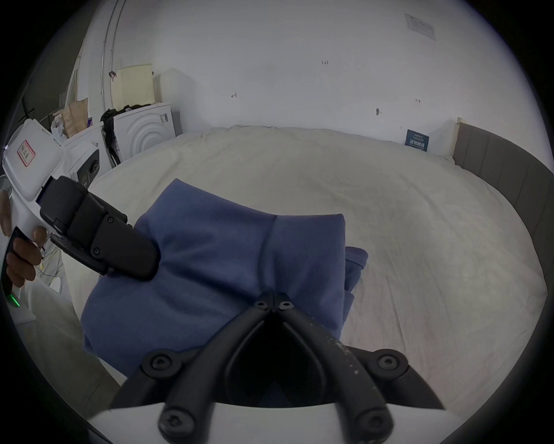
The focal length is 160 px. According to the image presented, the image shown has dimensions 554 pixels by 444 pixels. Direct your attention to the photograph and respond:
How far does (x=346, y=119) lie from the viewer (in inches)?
32.82

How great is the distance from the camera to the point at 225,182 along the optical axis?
273mm

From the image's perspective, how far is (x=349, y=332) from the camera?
0.318 feet

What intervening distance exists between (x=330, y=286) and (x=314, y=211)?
0.394 ft

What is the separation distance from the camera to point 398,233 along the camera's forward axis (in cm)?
16.9

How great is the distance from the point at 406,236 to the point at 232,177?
291 mm

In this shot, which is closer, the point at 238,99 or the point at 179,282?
the point at 179,282

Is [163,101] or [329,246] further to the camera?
[163,101]

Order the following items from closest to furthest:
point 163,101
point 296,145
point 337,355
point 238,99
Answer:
point 337,355 → point 296,145 → point 238,99 → point 163,101

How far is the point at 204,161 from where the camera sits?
38.0 centimetres

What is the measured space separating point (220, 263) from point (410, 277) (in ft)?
0.589

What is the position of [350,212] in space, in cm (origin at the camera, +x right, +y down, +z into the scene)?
(9.5, -1.3, 20.1)

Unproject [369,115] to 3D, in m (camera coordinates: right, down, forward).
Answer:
(0.567, -0.657, 0.766)

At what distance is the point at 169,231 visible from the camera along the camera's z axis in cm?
12.8

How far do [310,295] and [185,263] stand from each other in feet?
0.332

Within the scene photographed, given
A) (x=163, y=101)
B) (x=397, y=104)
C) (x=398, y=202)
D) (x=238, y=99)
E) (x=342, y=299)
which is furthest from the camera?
(x=163, y=101)

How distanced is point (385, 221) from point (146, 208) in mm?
369

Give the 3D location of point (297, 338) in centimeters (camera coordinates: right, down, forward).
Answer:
(0.9, 5.2, 6.2)

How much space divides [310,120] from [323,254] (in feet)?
3.511

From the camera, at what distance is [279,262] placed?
11.6 cm

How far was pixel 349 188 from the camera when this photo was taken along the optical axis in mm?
250

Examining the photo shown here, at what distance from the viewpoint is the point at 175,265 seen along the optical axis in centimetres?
12.0
